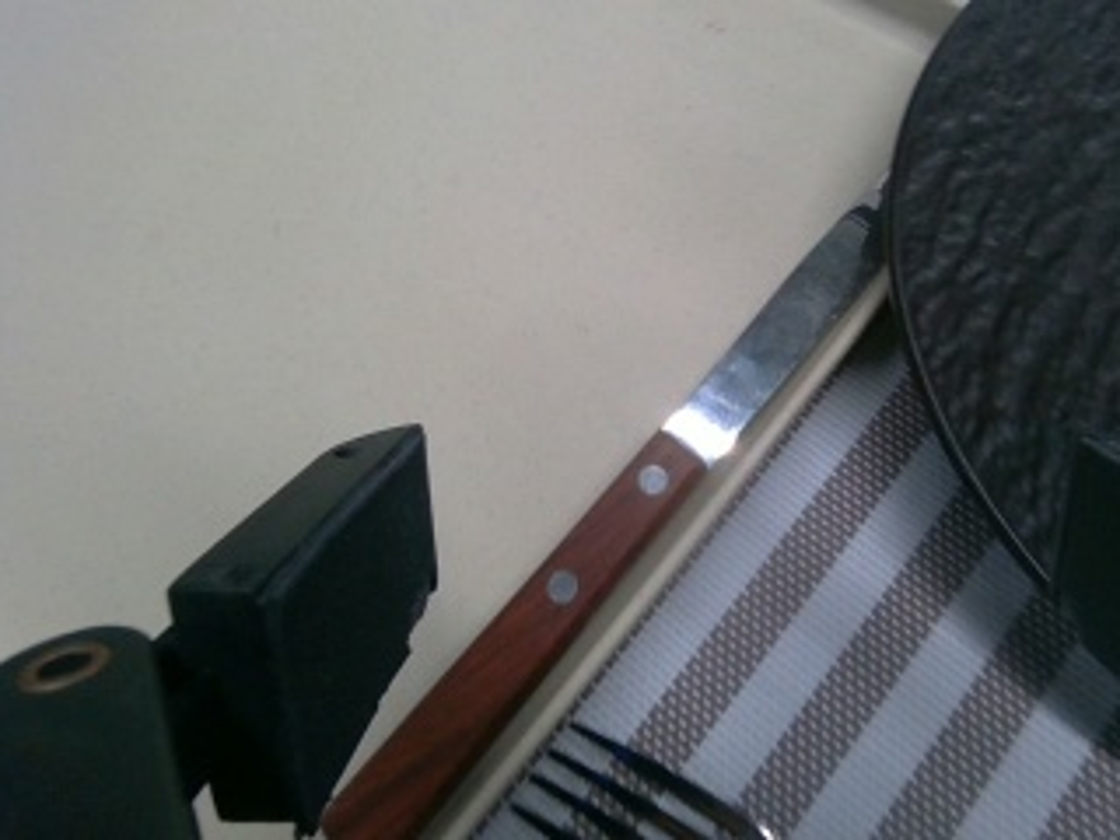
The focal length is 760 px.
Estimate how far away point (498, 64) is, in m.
0.204
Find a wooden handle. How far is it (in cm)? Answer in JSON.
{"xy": [397, 796], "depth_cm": 13.4}
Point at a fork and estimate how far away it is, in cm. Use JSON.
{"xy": [680, 789], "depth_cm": 14.2}
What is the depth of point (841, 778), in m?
0.141
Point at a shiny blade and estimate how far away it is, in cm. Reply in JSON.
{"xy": [817, 292], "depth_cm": 16.6}
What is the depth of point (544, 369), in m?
0.173
